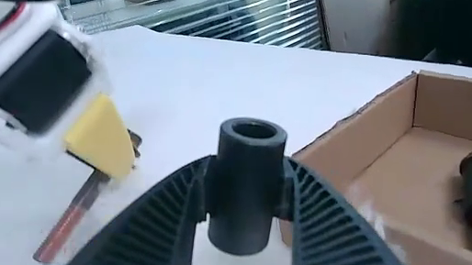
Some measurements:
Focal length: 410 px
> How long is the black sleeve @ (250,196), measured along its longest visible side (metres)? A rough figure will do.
about 0.04 m
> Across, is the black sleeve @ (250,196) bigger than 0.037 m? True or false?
false
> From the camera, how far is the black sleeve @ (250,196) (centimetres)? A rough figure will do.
about 11 cm
